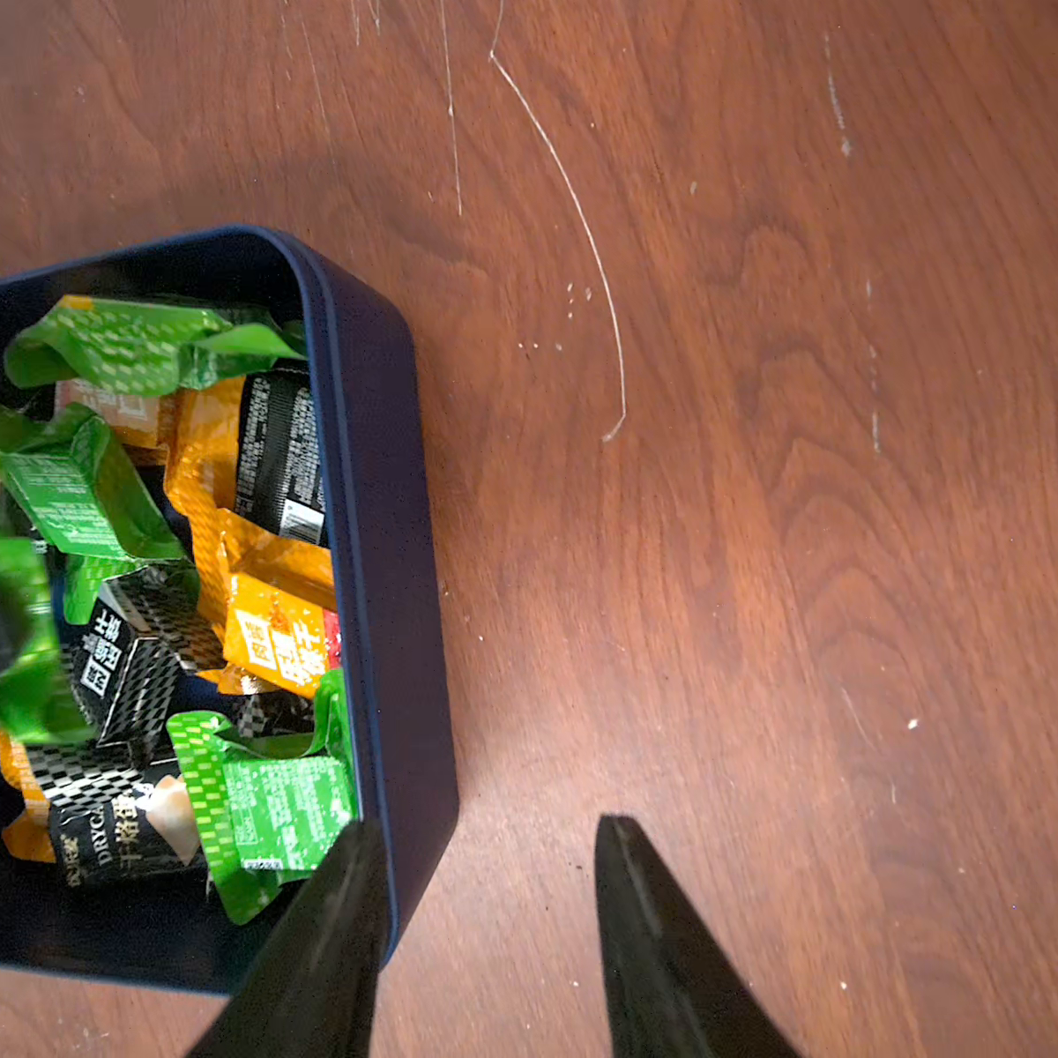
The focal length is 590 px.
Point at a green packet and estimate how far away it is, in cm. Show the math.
Pixel: (149, 350)
Opposite edges: (152, 395), (157, 303)
Size in pixels = √((157 − 152)² + (395 − 303)²) = 92 px
Actual size ≈ 2.5 cm
Depth = focal length × actual size / size in pixels = 590 × 2.5 / 92 = 16.0 cm
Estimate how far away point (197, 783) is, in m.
0.181
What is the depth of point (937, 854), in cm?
16.7
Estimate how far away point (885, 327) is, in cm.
16.1
